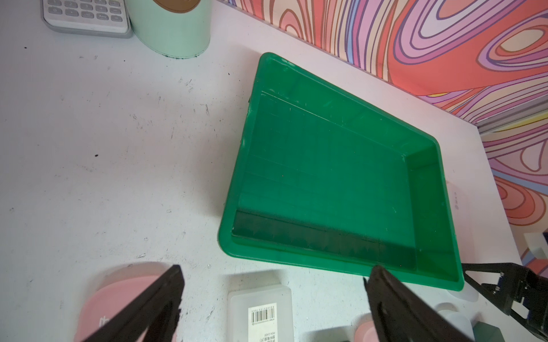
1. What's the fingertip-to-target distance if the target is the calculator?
approximately 34.4 cm
